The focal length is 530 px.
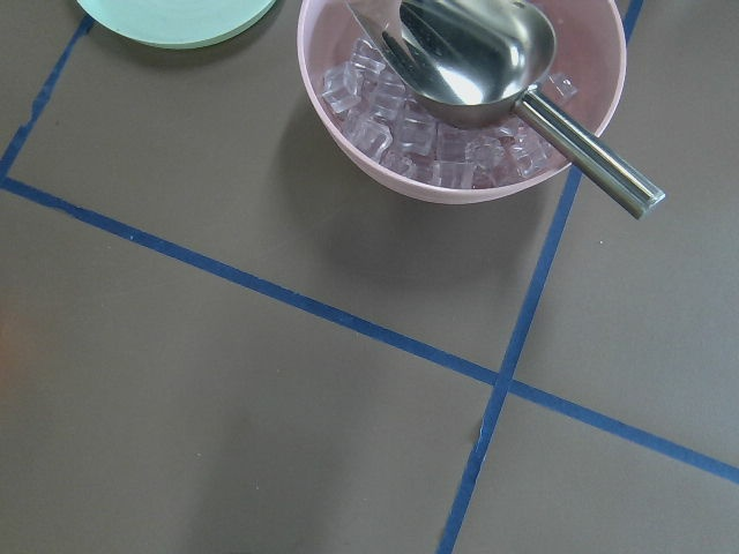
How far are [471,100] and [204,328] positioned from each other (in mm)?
235

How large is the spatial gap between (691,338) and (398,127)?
0.259 meters

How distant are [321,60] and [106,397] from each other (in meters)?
0.272

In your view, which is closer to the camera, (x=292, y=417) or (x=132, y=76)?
(x=292, y=417)

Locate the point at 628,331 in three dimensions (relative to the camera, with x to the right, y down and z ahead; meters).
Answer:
(0.186, 0.041, 0.386)

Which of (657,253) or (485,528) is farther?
(657,253)

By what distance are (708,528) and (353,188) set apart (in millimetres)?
343

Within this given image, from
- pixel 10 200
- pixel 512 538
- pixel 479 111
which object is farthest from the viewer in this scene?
pixel 10 200

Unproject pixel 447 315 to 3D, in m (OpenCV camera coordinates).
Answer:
(0.055, 0.029, 0.384)

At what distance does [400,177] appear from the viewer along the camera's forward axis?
30.6cm

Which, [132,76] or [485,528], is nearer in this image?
[485,528]

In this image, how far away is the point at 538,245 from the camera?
39.6 centimetres

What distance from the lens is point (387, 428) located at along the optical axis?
36.9 centimetres

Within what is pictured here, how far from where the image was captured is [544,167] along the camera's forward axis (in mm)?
340

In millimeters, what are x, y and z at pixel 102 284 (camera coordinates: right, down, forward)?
(-192, 7, 382)

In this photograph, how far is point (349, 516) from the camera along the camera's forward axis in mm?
358

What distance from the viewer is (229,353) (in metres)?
0.376

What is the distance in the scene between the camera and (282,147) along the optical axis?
0.405 m

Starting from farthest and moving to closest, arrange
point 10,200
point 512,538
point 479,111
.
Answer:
1. point 10,200
2. point 512,538
3. point 479,111

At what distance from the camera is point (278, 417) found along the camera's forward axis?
1.209ft

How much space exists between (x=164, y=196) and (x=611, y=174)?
30.2 cm

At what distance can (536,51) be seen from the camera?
0.317 metres

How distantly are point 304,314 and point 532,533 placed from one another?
216 mm
